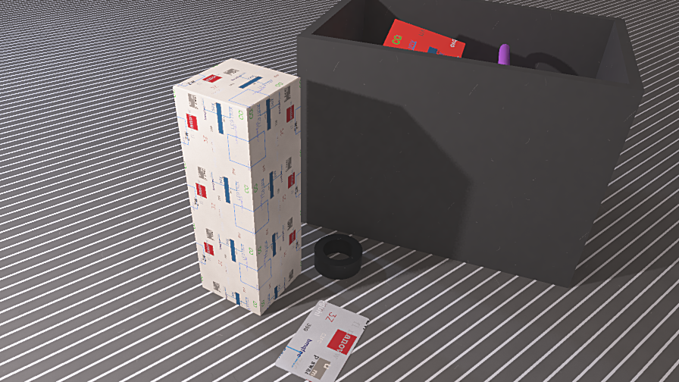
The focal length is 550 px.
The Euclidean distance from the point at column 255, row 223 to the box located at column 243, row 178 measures 1.7 inches.
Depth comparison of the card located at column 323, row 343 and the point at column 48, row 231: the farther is the point at column 48, row 231.
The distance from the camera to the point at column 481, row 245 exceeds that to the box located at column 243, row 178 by 5.5 inches.
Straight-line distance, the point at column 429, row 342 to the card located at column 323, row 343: 3.8 inches.
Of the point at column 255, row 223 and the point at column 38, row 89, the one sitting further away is the point at column 38, row 89.
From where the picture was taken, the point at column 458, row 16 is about 25.1 inches away.
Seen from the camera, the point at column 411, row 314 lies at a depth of 20.7 inches.
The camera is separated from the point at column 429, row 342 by 19.6 inches.
